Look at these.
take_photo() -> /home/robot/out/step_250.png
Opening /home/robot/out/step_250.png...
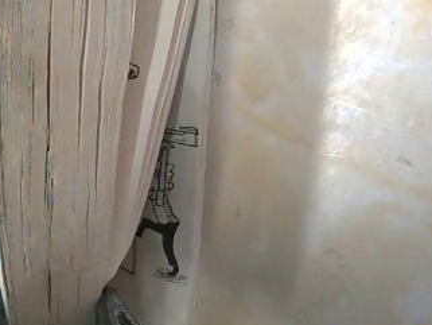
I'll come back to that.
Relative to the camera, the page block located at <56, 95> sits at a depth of 0.115 metres.
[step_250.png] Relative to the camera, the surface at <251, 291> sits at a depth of 0.137 metres.
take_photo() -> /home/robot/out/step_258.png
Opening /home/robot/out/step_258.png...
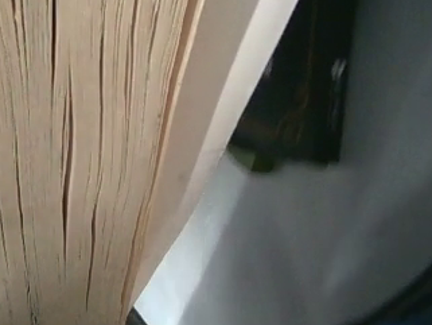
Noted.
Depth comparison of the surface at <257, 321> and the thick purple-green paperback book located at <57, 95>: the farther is the surface at <257, 321>.
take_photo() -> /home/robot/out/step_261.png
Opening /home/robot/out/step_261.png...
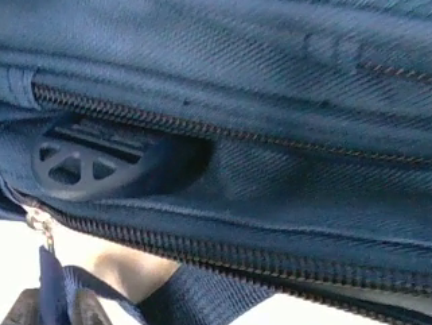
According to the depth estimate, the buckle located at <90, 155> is 0.134 metres from the camera.
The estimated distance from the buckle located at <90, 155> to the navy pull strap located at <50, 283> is 0.031 metres.
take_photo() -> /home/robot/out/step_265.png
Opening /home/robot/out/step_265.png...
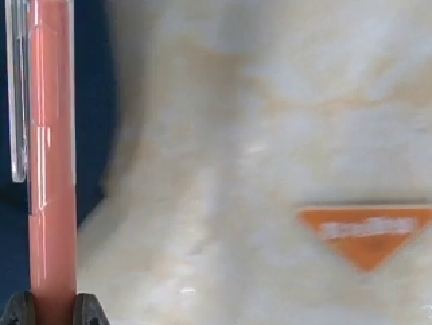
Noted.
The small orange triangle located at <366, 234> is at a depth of 0.234 metres.
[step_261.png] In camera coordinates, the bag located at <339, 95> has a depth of 0.114 metres.
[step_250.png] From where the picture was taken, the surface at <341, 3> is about 0.117 metres away.
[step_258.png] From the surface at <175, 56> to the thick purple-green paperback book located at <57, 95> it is 0.018 metres.
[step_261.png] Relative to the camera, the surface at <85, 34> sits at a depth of 0.129 metres.
